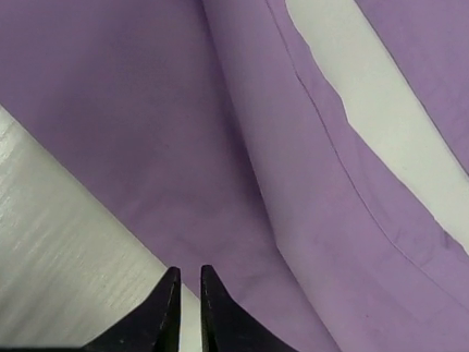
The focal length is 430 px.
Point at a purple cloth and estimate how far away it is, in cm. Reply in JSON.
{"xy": [164, 75], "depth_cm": 18.5}
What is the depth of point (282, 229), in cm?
21.6
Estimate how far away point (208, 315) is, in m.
0.10
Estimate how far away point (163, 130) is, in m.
0.19
